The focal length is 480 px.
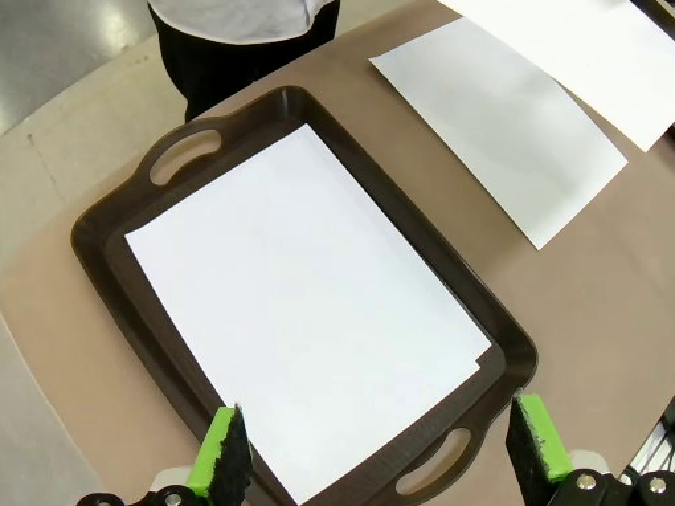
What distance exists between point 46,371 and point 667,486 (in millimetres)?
475

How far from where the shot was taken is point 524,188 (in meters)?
0.51

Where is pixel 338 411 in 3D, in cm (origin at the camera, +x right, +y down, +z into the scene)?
(0.0, 14.1, 40.9)

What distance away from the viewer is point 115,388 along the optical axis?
394mm

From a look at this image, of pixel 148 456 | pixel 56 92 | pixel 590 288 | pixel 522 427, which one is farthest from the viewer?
pixel 56 92

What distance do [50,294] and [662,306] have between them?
682 mm

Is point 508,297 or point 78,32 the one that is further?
point 78,32

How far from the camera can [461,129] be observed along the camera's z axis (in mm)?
524

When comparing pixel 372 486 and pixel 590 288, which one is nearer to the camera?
pixel 372 486

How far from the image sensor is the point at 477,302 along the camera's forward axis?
0.45 meters

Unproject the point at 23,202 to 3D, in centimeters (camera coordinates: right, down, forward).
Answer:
(-98.5, -17.1, 126.8)

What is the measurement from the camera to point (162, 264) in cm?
43.5

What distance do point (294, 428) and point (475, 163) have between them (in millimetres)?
338

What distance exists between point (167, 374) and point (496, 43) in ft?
1.86

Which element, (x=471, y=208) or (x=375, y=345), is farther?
(x=471, y=208)

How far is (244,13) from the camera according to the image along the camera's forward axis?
522 mm

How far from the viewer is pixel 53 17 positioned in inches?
59.79

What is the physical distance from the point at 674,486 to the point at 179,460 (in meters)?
0.40

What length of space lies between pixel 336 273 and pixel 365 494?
20.7cm

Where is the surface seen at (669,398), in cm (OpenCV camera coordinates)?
(38.8, 16.6, 44.6)

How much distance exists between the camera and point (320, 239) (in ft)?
1.51

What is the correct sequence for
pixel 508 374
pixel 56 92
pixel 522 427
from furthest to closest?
pixel 56 92 > pixel 508 374 > pixel 522 427

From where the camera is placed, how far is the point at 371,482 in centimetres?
39.1
